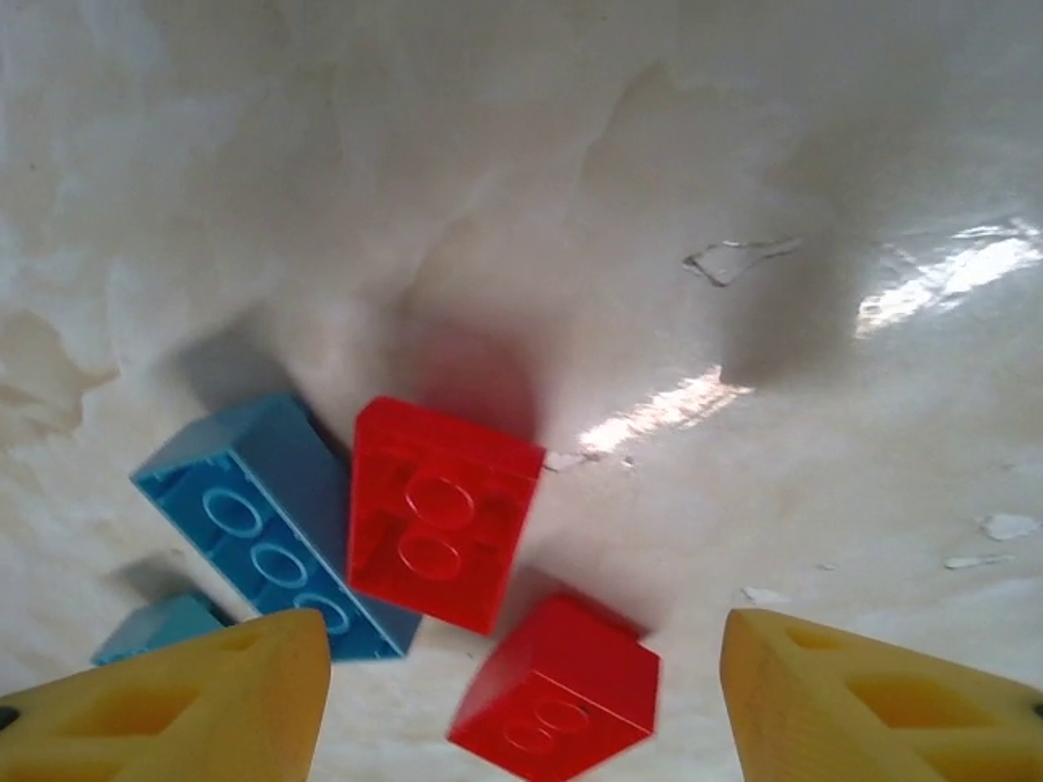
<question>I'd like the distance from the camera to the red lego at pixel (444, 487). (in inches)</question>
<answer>4.4</answer>
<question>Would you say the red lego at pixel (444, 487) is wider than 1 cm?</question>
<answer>yes</answer>
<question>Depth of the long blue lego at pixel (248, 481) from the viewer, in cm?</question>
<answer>12.7</answer>
